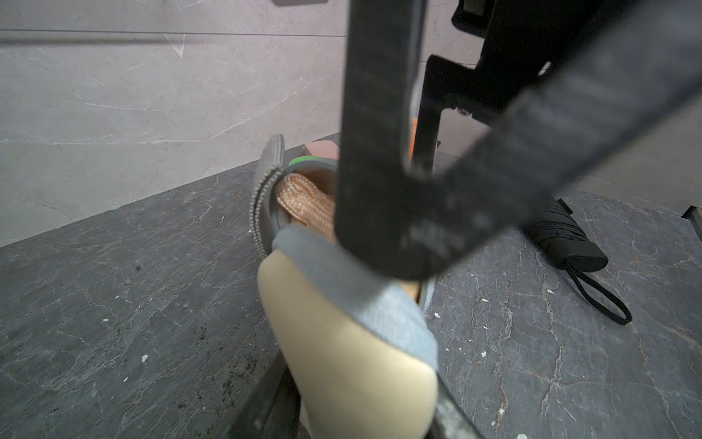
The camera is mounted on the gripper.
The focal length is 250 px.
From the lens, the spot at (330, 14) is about 61.7 cm away.
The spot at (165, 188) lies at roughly 45.6 cm from the camera.
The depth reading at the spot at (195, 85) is 44.7 cm.
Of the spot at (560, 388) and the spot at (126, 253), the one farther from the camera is the spot at (126, 253).
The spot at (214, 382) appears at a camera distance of 19.9 cm.
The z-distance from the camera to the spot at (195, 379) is 20.0 cm.
